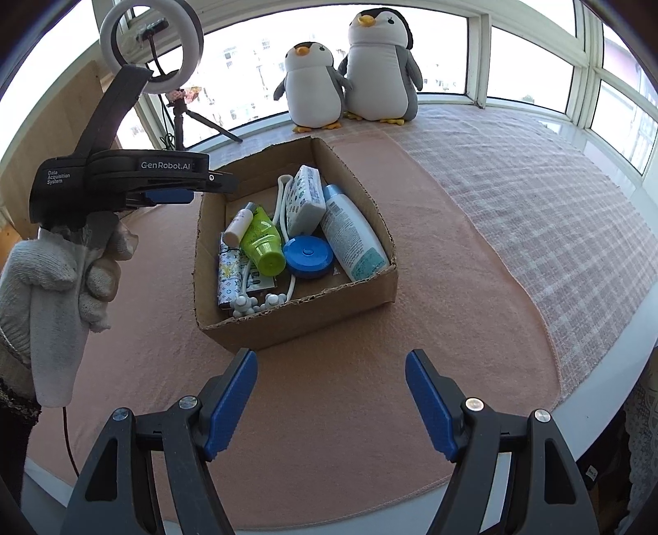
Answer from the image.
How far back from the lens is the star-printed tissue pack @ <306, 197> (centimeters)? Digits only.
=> 24.0
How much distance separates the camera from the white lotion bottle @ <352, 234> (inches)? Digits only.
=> 8.8
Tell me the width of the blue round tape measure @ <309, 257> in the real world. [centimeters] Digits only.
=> 4.7
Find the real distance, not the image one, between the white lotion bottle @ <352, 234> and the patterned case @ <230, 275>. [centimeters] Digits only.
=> 12.0
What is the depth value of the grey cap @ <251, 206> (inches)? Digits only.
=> 11.2
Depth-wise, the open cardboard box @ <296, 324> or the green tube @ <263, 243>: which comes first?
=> open cardboard box
